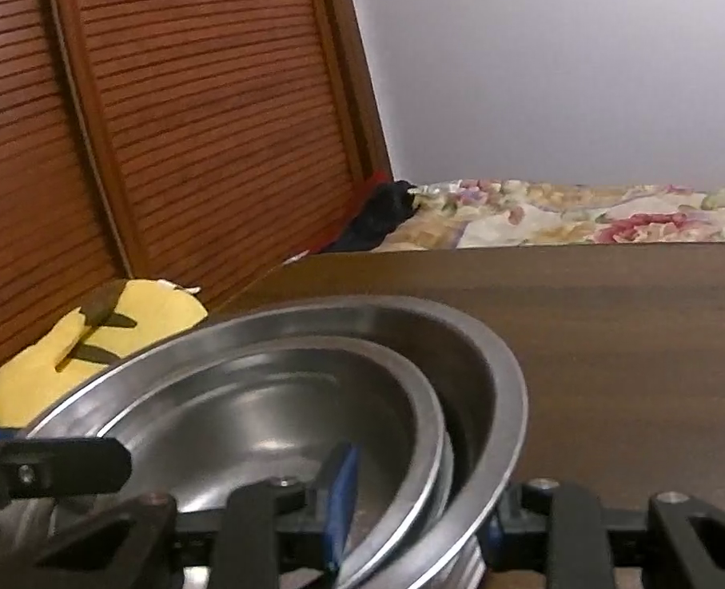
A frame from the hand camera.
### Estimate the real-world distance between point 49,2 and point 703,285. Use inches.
39.7 in.

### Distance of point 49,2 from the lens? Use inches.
31.7 in.

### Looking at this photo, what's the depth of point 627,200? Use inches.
51.9 in.

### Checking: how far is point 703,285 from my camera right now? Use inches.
13.4 in.

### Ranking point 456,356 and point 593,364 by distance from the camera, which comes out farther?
Point 593,364.

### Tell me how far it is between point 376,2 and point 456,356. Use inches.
95.8 in.

